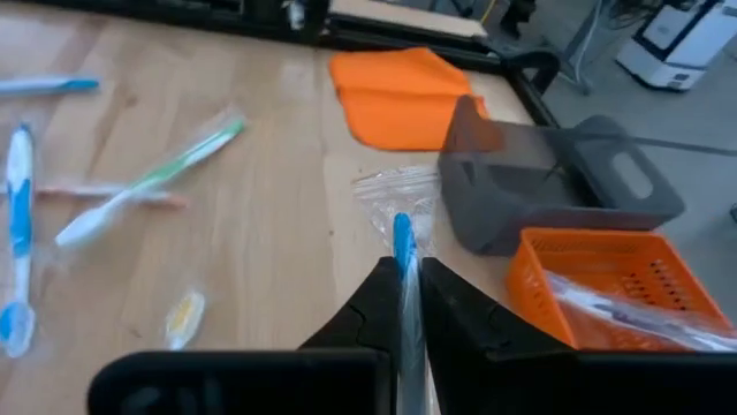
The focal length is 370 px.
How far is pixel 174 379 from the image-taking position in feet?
0.115

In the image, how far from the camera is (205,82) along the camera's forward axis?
0.401 m

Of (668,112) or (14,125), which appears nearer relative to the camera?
(14,125)

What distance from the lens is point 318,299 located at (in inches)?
10.88

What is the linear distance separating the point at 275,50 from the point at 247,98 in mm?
111

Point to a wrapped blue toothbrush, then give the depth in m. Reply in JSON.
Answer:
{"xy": [402, 235], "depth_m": 0.117}

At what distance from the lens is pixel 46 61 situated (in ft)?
1.186

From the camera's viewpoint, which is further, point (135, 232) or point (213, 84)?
point (213, 84)

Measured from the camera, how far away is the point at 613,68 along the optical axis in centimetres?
301.6

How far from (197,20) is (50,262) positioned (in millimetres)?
335

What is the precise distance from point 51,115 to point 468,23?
61.8 cm

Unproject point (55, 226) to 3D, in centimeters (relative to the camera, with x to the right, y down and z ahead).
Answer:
(-22.3, 1.2, 26.2)

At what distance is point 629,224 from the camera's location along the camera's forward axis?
319mm

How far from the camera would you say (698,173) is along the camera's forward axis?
230.0 cm

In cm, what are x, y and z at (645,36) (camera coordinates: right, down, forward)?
(216.5, -135.9, 289.7)

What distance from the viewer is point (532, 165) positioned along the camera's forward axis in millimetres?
440

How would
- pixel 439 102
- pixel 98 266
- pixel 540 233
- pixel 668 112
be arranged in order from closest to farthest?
pixel 98 266
pixel 540 233
pixel 439 102
pixel 668 112

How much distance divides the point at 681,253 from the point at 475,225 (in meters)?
2.040
